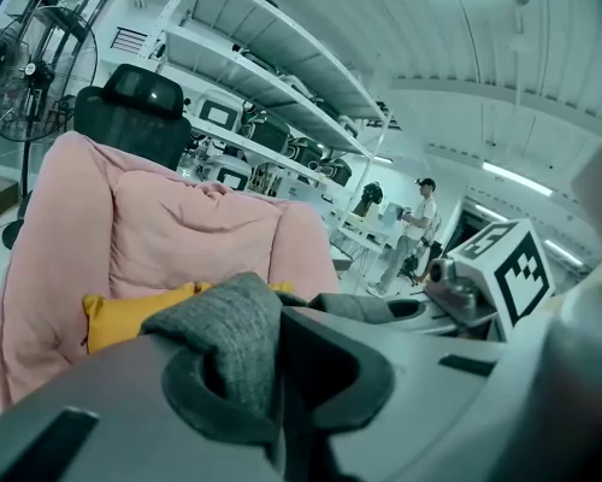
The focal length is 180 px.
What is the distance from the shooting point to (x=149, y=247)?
252mm

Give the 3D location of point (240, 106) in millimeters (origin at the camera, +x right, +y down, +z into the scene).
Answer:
(-377, -877, 953)

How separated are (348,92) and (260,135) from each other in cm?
93.4

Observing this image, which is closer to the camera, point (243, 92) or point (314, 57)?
point (314, 57)

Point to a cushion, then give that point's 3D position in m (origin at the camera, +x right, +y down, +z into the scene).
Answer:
(129, 312), at (-0.245, 0.116, 0.193)

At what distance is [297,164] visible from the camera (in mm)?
1249

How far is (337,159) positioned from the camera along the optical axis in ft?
5.306

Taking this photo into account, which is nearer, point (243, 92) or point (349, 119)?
point (243, 92)

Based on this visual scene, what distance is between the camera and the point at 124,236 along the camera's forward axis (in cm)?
22.4

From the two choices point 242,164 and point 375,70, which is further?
point 375,70

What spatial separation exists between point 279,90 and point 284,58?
0.510 metres

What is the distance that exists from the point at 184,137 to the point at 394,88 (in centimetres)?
283.7

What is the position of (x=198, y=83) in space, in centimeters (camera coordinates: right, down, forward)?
(-304.0, -481.8, 379.4)

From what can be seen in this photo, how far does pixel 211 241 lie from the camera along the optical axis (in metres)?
0.331

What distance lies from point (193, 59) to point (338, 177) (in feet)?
4.981

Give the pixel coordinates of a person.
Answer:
(413, 225)

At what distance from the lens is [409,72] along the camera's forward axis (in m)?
1.680

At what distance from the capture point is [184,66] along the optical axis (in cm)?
81.5

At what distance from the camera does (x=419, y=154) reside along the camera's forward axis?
11.729 ft
